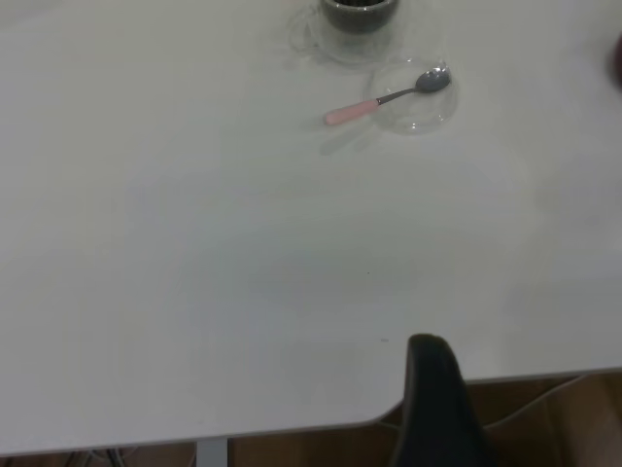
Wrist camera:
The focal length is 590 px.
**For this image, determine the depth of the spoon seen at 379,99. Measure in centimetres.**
57.3 centimetres.

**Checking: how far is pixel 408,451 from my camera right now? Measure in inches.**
Pixel 408,451 sits about 3.3 inches away.

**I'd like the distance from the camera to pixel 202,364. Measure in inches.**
18.5 inches, roughly.

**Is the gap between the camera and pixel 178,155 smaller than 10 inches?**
No.

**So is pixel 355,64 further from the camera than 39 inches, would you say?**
No.

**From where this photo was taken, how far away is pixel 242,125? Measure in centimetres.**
About 56.9 centimetres.

